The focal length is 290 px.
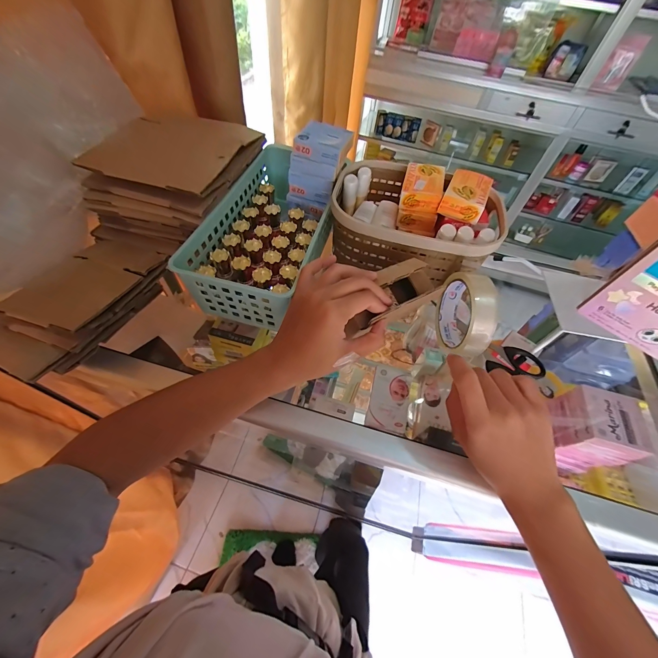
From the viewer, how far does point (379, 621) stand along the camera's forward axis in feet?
3.240

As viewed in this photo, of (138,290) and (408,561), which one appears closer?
(138,290)

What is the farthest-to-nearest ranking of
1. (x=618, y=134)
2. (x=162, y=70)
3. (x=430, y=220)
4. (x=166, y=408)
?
(x=618, y=134)
(x=162, y=70)
(x=430, y=220)
(x=166, y=408)

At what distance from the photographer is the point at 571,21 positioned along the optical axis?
3.847 ft

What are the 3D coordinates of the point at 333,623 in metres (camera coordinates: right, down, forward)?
(0.005, 0.368, 0.359)

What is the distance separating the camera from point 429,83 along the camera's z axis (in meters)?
1.366

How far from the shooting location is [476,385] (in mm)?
242

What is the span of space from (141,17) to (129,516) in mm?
1099

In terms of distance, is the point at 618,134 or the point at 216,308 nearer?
the point at 216,308

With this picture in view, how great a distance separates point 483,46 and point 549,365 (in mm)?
1457

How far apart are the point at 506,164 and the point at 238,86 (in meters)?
1.402

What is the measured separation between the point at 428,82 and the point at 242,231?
5.102 feet

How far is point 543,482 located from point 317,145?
42.3 centimetres

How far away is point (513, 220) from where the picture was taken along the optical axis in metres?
1.520

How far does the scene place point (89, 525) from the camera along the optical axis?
0.747ft

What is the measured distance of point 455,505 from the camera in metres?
1.264

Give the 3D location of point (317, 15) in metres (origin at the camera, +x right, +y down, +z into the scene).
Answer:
(-0.028, -0.771, 0.706)

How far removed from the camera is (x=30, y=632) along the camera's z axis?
17.2 centimetres

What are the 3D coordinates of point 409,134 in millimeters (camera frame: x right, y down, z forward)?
(409, -984, 1450)

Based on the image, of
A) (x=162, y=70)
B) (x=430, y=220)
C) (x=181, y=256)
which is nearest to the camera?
(x=181, y=256)

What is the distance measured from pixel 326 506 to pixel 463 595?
0.568m

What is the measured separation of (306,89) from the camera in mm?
813

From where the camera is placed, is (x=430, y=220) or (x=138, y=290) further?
(x=430, y=220)
